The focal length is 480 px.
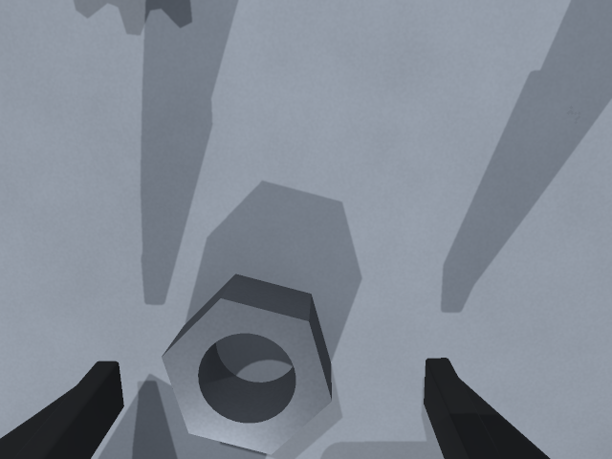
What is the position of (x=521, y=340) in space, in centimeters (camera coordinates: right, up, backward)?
(5.1, -2.7, -11.5)

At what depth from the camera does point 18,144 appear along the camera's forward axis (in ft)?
0.362

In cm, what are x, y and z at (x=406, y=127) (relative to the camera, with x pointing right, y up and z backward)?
(2.2, 2.2, -10.6)

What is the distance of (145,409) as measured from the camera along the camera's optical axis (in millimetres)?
123

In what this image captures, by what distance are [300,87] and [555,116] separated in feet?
0.181

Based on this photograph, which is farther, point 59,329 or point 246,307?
point 59,329

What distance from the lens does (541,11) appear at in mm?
100

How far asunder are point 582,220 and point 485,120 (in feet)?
0.105

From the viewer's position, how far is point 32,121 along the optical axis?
0.358 feet

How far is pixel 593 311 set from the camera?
11.3 cm

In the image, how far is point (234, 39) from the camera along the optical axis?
104 millimetres

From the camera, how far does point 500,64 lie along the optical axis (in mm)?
103

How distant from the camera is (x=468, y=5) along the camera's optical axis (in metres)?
0.100

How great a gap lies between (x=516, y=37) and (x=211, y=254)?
0.082 m

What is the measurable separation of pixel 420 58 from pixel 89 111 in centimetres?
7.4

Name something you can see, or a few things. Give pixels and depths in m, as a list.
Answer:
- nut (239, 399): 0.112 m
